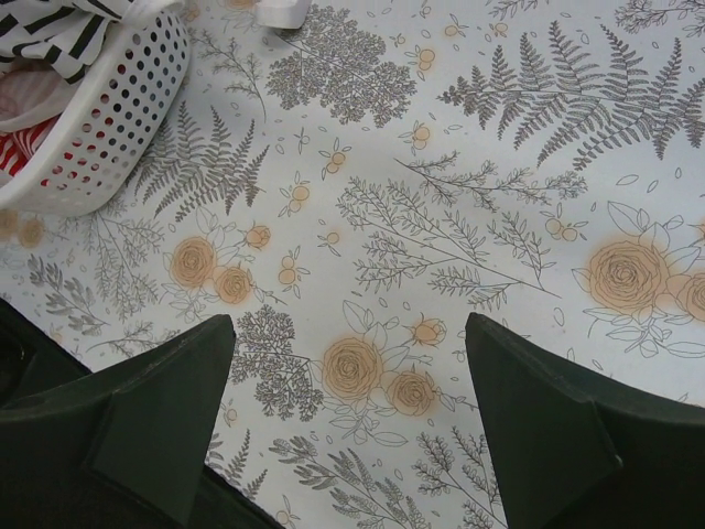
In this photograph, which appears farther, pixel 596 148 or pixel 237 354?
pixel 237 354

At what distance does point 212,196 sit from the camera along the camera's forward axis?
33.4 cm

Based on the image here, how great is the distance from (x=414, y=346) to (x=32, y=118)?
1.019ft

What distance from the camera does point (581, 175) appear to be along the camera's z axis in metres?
0.262

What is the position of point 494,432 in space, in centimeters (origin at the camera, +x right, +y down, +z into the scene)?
(3.9, 4.5, 12.0)

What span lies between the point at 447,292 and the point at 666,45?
201 millimetres

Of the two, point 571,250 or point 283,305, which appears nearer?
point 571,250

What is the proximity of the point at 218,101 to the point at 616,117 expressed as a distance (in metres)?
0.288

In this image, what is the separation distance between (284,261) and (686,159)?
0.255 metres

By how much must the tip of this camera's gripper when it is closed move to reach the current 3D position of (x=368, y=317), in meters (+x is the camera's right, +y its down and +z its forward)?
(0.011, 0.012, 0.133)

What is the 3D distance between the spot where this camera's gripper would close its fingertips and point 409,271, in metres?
0.138

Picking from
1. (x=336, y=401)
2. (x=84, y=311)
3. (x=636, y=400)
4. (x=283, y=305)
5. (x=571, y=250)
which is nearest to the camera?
(x=636, y=400)

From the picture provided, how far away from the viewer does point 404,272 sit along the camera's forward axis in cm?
28.1

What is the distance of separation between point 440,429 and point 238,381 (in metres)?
0.139

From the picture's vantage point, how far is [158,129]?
0.362 meters

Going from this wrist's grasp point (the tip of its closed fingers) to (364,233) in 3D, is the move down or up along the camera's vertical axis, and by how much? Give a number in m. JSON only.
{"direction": "up", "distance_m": 0.044}

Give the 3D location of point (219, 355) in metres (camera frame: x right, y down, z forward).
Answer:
(-0.041, 0.027, 0.133)

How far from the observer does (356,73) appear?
319 mm

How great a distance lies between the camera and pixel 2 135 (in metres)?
0.338

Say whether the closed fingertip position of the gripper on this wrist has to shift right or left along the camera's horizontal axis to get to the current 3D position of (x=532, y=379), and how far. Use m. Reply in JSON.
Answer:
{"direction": "right", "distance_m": 0.041}

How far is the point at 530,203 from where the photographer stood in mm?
267

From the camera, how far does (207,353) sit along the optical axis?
0.400ft

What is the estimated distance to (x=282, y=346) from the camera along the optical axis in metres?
0.295

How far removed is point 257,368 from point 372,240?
0.387ft

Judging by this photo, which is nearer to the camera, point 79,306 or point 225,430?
point 225,430

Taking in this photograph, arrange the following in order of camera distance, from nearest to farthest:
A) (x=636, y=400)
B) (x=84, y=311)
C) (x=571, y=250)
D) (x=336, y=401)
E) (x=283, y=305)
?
(x=636, y=400), (x=571, y=250), (x=336, y=401), (x=283, y=305), (x=84, y=311)

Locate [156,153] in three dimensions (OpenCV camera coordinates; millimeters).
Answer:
(-163, -96, 358)
